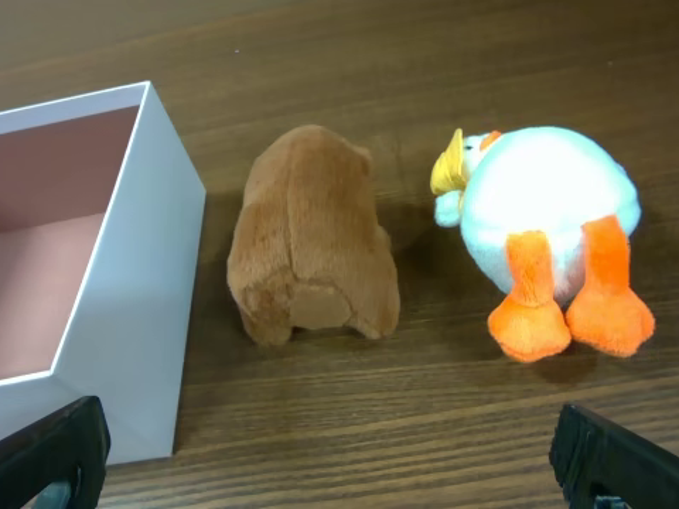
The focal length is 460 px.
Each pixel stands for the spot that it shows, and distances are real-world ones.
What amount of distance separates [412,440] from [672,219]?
0.197 meters

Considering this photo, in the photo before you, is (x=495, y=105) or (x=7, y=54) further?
(x=7, y=54)

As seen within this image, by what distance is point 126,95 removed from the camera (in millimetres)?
281

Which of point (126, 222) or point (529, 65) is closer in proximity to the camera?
point (126, 222)

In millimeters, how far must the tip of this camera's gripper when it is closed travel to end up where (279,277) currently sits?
106

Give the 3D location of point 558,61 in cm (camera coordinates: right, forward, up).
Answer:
(18.1, 37.8, 16.0)

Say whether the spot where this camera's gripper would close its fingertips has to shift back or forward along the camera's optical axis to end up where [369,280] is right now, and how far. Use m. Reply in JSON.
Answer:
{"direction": "forward", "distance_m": 0.115}

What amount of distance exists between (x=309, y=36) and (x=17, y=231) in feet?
1.071

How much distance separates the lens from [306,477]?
20.4cm

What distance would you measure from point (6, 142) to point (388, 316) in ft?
0.865

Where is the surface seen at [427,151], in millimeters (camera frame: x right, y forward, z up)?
(64, 331, 74)

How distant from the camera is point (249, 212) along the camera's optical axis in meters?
0.208

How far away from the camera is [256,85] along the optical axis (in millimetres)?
429

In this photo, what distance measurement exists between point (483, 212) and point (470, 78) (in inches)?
9.31

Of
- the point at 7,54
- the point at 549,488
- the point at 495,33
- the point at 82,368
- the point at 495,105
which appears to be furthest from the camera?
the point at 7,54

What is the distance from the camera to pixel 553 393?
21.0 cm

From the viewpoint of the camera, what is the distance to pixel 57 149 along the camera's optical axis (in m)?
0.297

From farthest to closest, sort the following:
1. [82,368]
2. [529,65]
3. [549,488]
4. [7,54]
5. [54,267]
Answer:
1. [7,54]
2. [529,65]
3. [54,267]
4. [549,488]
5. [82,368]

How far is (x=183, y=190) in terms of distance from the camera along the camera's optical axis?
11.64 inches

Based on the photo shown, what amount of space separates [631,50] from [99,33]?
1.921 feet

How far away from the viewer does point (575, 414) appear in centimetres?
8.9

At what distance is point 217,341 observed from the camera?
0.840 feet

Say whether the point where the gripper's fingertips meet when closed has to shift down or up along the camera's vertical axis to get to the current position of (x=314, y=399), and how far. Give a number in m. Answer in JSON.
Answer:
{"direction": "down", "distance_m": 0.037}

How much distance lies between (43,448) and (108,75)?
20.44 inches

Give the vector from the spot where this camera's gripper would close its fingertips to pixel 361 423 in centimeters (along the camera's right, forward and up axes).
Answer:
(1.1, 12.0, -4.5)

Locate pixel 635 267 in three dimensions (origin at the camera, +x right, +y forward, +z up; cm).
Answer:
(15.9, 24.5, -0.7)

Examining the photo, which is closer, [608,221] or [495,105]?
[608,221]
